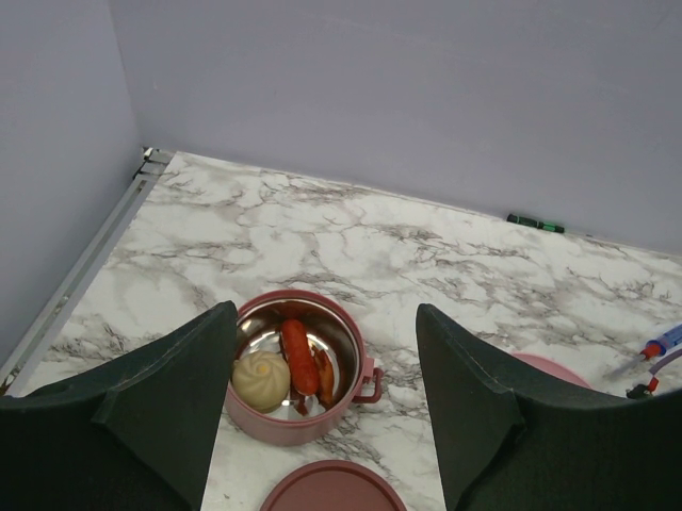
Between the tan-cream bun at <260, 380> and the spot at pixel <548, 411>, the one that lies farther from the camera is the tan-cream bun at <260, 380>.
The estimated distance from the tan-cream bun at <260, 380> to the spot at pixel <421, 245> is 32.6 cm.
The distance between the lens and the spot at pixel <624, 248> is 71.0 cm.
